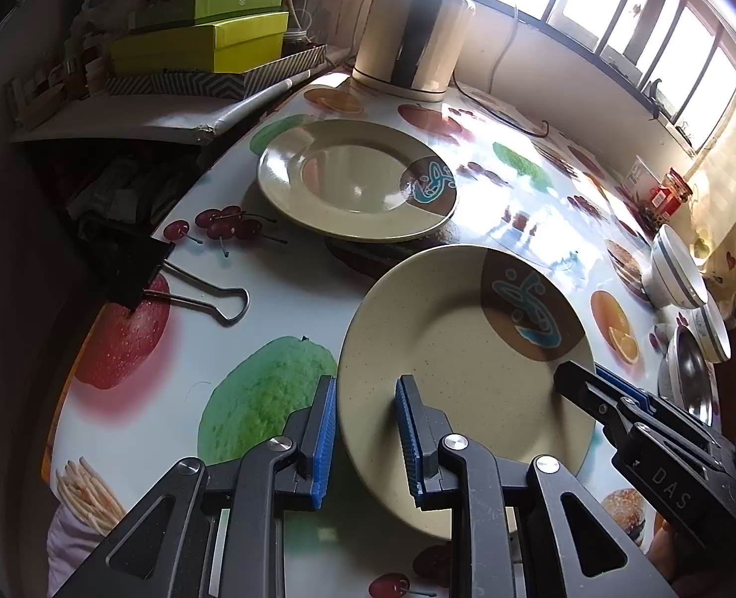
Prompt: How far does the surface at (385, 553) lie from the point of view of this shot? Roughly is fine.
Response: Approximately 0.10 m.

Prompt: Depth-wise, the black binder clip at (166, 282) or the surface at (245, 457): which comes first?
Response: I'd say the surface at (245, 457).

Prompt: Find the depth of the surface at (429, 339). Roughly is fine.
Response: 0.14 m, roughly.

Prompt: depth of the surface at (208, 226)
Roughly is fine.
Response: The depth is 0.17 m.

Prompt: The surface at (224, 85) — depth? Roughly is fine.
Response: It's about 0.26 m away.

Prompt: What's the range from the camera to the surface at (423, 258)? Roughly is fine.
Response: It's about 0.14 m away.

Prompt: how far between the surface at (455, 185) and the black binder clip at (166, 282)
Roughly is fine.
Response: Roughly 0.21 m.

